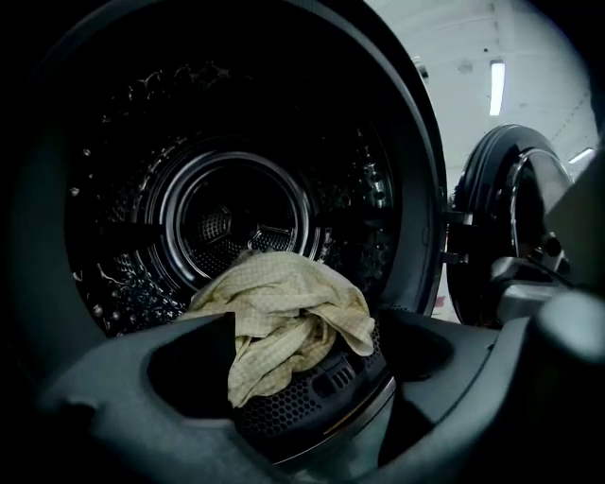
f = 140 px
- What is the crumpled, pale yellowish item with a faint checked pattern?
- A piece of cloth
- Which is the more distant of the point at [411, 251] and the steel drum at [236, 208]? Tell me briefly.
- The steel drum at [236, 208], I'd say.
- As seen in the photo, which lies farther from the camera: the point at [431, 256] or the point at [181, 284]? Tell me briefly.
- It's the point at [181, 284].
- Quick check: how far is the steel drum at [236, 208] from the point at [431, 256]? Tell me briefly.
- approx 51.1 centimeters
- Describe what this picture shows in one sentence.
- A gripper's wide-angle camera looks into the drum of an open laundry machine, with a crumpled pale checked cloth lying at its opening.
- Next, the distance between the point at [387, 295] and the point at [411, 251]. Tell me briefly.
- It's about 9.2 centimeters.
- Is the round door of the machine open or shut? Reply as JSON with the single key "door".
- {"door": "open"}
